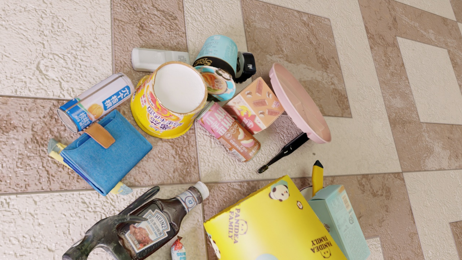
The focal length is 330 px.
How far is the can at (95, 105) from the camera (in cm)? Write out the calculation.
Opposite edges: (63, 123), (130, 79)
True size: about 14.6 cm
Size in the image = sqrt((130 - 63)^2 + (123 - 79)^2) = 80 px
Depth = focal length * true size / size in the image = 330 * 14.6 / 80 = 60.2 cm
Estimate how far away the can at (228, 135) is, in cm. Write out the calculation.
Opposite edges: (203, 108), (254, 155)
True size: about 15.1 cm
Size in the image = sqrt((254 - 203)^2 + (155 - 108)^2) = 69 px
Depth = focal length * true size / size in the image = 330 * 15.1 / 69 = 72.2 cm
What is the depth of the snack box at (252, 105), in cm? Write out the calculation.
Opposite edges: (232, 116), (269, 87)
True size: about 10.6 cm
Size in the image = sqrt((269 - 232)^2 + (116 - 87)^2) = 47 px
Depth = focal length * true size / size in the image = 330 * 10.6 / 47 = 74.4 cm
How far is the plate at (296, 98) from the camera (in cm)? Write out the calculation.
Opposite edges: (272, 64), (329, 142)
True size: about 23.0 cm
Size in the image = sqrt((329 - 272)^2 + (142 - 64)^2) = 97 px
Depth = focal length * true size / size in the image = 330 * 23.0 / 97 = 78.2 cm
